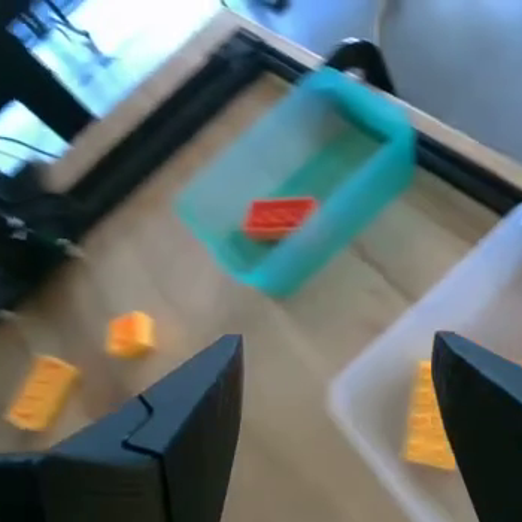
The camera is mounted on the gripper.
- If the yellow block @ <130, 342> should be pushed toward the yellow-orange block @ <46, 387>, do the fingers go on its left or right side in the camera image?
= right
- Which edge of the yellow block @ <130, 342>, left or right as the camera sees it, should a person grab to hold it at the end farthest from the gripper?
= left
